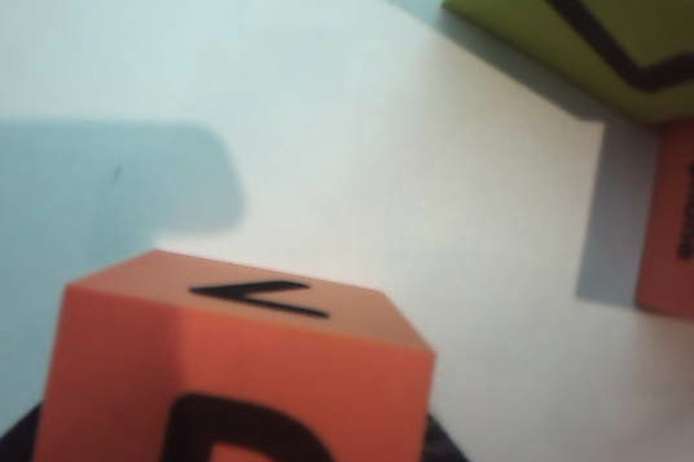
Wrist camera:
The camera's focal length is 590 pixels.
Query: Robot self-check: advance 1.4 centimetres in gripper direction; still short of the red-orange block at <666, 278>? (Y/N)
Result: Y
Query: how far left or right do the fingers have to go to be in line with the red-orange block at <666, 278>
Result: 3.3 inches to the right
